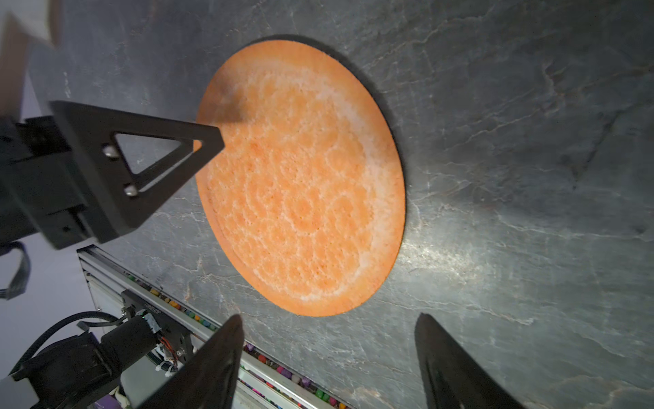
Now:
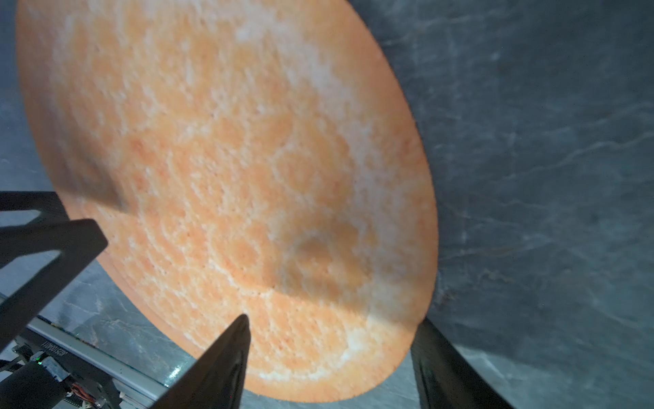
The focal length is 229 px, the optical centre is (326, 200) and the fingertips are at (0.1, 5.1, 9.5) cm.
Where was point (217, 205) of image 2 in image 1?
[292, 178]
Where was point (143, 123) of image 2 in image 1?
[260, 134]
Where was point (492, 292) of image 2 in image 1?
[447, 218]
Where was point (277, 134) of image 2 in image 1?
[329, 140]
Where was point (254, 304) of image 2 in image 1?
[304, 242]
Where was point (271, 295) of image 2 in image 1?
[316, 234]
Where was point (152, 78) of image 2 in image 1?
[271, 113]
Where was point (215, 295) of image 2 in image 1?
[281, 237]
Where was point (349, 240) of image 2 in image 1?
[362, 196]
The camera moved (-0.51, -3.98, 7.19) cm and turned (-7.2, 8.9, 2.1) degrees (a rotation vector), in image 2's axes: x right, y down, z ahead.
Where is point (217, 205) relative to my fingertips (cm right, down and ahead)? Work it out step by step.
In image 1: (292, 178)
Lens distortion: small
With the camera's turn undone = (292, 178) rotated by (7.2, -8.9, -2.1) degrees = (252, 149)
Shift in y = 149 - 205 = -56 px
Pixels from centre = 149 - 200 = -51 px
Depth = (focal length * move down - pixels from centre * move ahead) / shift = (229 * (-3.98) - (-51) * 7.19) / (-56) = (-911.42 - (-366.69)) / (-56) = -544.73 / (-56) = 9.7 cm
Right of the camera = (x - centre x) * depth / focal length = (217 - 326) * 9.7 / 229 = -4.6 cm
Down from the camera = (y - centre y) * depth / focal length = (205 - 200) * 9.7 / 229 = 0.2 cm
From the fingertips = (right, down, depth) - fingertips = (-4.6, 0.2, 9.7) - (0.1, 5.1, 9.5) = (-4.7, -4.9, 0.2) cm
Between the fingers? no
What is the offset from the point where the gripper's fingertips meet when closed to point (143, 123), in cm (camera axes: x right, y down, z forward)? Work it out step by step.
In image 1: (260, 134)
Lens distortion: small
With the camera's turn undone = (260, 134) rotated by (7.2, -8.9, -2.1) degrees = (212, 100)
Shift in x = 212 - 143 = 69 px
Pixels from centre = 212 - 326 = -114 px
Depth = (focal length * move right - pixels from centre * move ahead) / shift = (229 * (-0.51) - (-114) * 7.19) / 69 = (-116.79 - (-819.66)) / 69 = 702.87 / 69 = 10.2 cm
Right of the camera ~ -8.2 cm
Down from the camera ~ -3.2 cm
From the fingertips = (right, down, depth) - fingertips = (-8.2, -3.2, 10.2) - (0.1, 5.1, 9.5) = (-8.3, -8.3, 0.7) cm
Between the fingers? no
